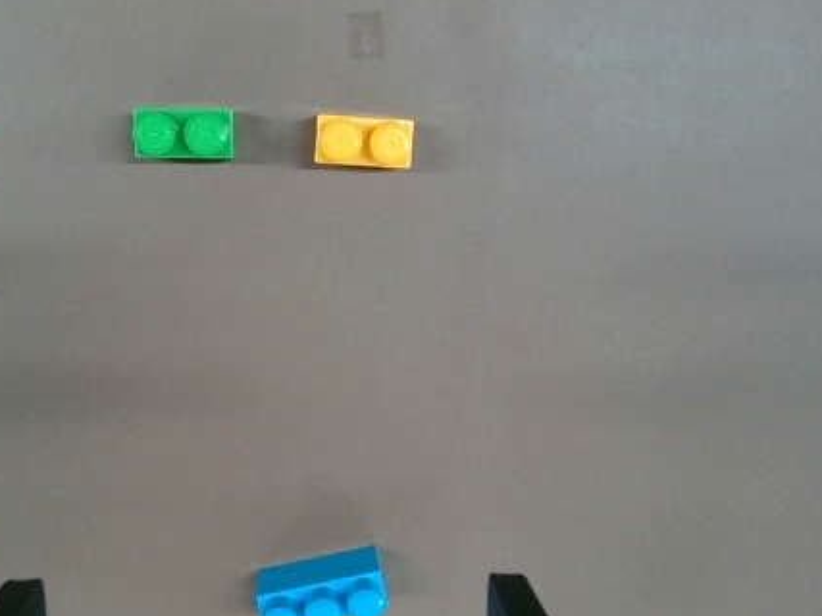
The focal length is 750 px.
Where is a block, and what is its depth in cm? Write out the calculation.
Position in the image: (318, 590)
Edge pixels: (259, 607), (383, 581)
Apparent size = √((383 − 259)² + (607 − 581)²) = 127 px
Physical size ≈ 9.3 cm
Distance from the camera = focal length × physical size / apparent size = 750 × 9.3 / 127 = 54.9 cm
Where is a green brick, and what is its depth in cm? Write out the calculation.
Position in the image: (164, 131)
Edge pixels: (133, 133), (233, 133)
Apparent size = 233 − 133 = 100 px
Physical size ≈ 6.2 cm
Distance from the camera = focal length × physical size / apparent size = 750 × 6.2 / 100 = 46.5 cm
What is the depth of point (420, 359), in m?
0.549
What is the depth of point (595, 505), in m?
0.580
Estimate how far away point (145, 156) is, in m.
0.511
